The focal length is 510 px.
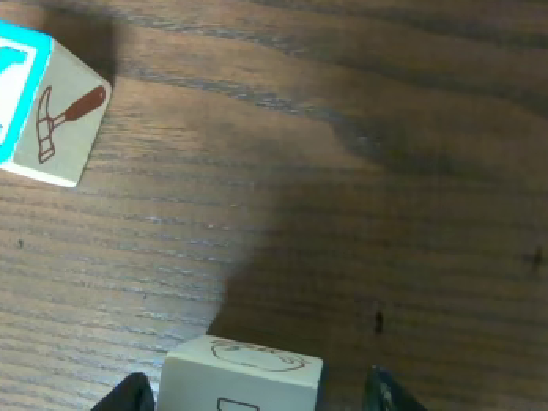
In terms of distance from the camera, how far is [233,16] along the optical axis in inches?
5.39

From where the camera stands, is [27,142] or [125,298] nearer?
[27,142]

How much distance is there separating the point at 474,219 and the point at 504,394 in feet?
0.13

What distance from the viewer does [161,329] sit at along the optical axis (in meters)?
0.13

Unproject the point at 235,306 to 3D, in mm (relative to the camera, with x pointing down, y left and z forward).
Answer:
(25, 10, 127)

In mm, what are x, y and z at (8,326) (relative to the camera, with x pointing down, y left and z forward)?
(33, 72, 134)

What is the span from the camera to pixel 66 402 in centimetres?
12.9

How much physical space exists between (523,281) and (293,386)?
0.202ft

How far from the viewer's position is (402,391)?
3.23 inches

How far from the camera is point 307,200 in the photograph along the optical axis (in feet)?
0.42

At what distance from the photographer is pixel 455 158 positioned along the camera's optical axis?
0.409 ft

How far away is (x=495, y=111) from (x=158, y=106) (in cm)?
8.4

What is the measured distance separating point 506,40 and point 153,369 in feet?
0.39

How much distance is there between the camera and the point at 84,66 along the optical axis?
122 mm

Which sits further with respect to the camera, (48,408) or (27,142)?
(48,408)

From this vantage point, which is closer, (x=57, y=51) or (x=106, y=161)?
(x=57, y=51)

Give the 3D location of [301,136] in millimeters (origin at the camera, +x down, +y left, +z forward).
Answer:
(-17, -7, 130)

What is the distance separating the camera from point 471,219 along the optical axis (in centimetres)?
12.3

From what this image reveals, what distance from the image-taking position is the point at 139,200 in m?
0.13

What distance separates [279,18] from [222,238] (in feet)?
0.19

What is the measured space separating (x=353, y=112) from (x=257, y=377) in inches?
2.72
